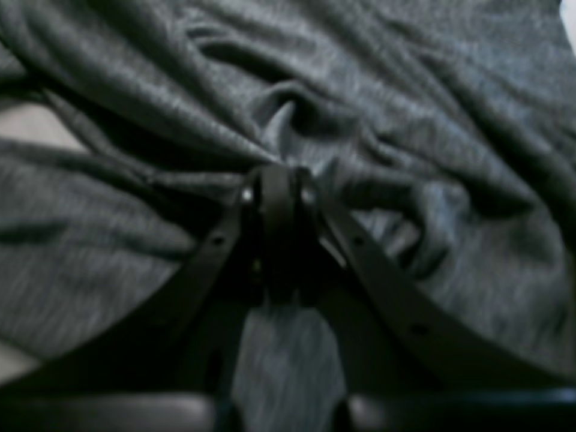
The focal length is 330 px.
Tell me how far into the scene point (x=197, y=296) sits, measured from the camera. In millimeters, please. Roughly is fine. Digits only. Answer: 66
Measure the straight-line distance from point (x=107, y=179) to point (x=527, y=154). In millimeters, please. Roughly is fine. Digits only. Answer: 214
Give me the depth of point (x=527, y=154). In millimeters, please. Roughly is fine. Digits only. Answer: 173
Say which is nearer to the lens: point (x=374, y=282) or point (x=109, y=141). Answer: point (x=374, y=282)
